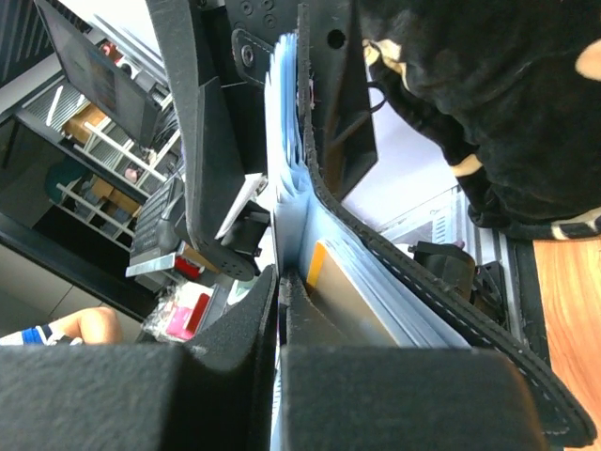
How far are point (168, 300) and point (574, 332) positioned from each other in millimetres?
3781

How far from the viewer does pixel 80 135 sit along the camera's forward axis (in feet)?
13.413

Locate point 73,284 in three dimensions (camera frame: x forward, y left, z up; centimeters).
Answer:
(386.7, 218.9, -56.6)

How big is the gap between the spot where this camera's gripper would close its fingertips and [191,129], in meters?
0.074

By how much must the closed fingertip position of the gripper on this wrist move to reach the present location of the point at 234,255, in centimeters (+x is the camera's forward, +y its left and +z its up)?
(36.4, 7.8, -1.9)

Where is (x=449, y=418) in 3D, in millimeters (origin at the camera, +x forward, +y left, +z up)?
(30, -11, -15)

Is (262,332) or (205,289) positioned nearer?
(262,332)

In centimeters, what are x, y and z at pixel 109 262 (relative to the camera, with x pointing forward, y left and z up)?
(428.0, 203.7, -39.5)

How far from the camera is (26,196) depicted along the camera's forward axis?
4161 mm

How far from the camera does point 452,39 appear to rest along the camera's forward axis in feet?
1.222

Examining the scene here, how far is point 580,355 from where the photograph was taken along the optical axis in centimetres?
41.3

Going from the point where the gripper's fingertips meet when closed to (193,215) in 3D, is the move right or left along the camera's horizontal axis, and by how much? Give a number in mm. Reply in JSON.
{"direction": "left", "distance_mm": 35}

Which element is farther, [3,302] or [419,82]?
[3,302]

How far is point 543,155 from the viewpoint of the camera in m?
0.431

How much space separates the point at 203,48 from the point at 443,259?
1.168 ft

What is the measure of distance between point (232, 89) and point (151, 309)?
14.518 ft

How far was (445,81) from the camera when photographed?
1.381 feet

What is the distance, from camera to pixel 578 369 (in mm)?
407

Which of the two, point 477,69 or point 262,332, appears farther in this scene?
point 477,69

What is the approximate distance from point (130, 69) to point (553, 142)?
64.0cm

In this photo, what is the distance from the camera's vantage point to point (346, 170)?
0.195 metres

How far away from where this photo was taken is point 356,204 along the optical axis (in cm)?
84.8

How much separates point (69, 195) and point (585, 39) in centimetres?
491.7

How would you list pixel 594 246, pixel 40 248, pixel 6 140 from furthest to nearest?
1. pixel 6 140
2. pixel 40 248
3. pixel 594 246

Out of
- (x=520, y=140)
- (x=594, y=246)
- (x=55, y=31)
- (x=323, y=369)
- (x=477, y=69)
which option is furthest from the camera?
(x=55, y=31)

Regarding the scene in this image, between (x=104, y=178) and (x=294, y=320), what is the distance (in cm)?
469.0

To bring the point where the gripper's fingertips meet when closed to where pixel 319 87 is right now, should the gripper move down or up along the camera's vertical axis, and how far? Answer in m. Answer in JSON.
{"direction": "up", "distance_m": 0.074}
